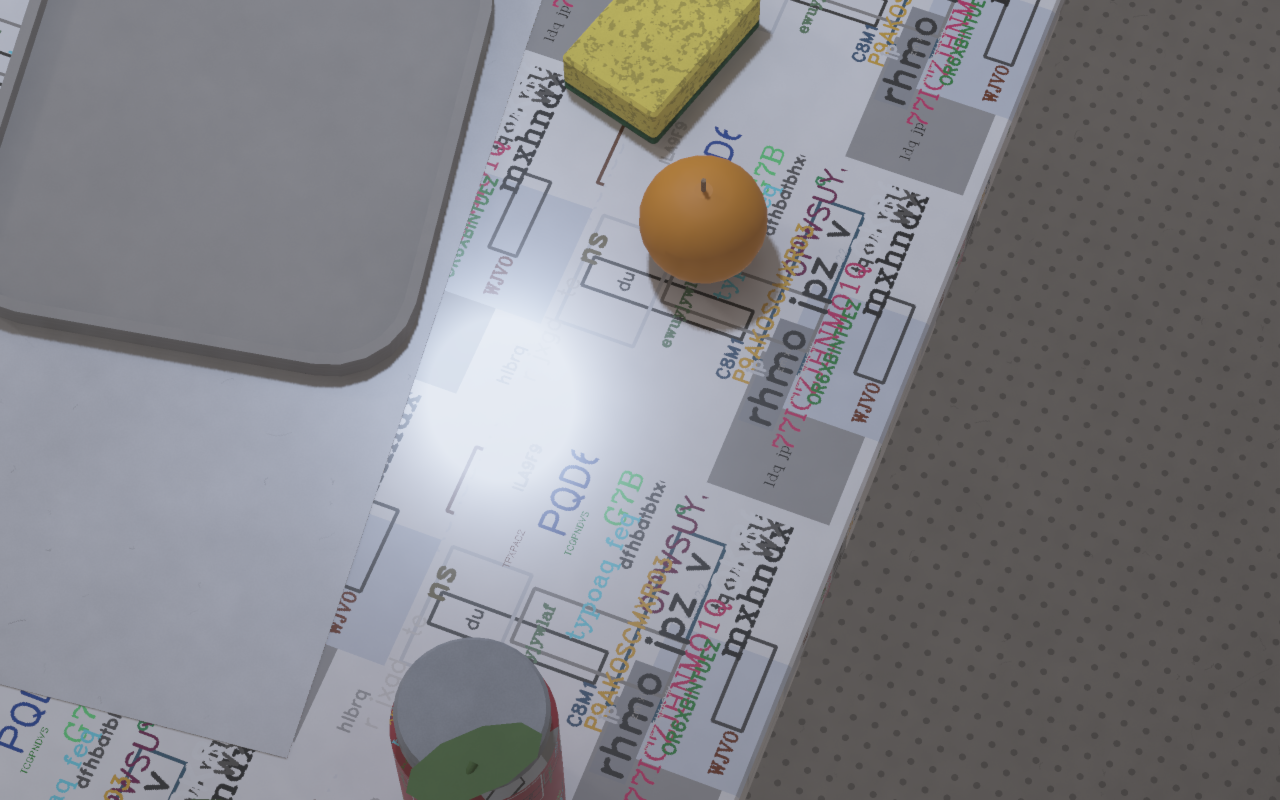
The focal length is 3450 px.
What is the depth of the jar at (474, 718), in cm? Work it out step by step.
True size ≈ 7.6 cm
Edges: (390, 718), (558, 718)
Apparent size = 558 - 390 = 168 px
Depth = focal length · true size / apparent size = 3450 · 7.6 / 168 = 156.1 cm
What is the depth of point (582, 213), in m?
1.833
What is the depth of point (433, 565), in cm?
174.5
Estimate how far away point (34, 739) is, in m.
1.707
